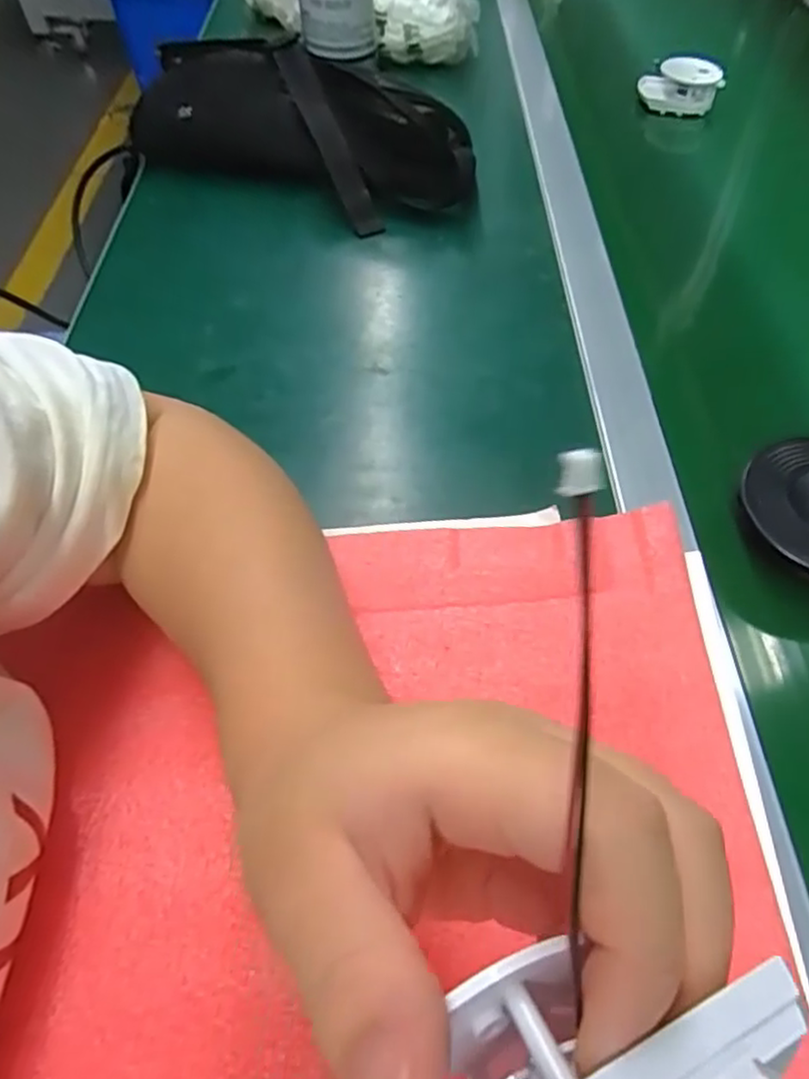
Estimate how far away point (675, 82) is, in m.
0.693
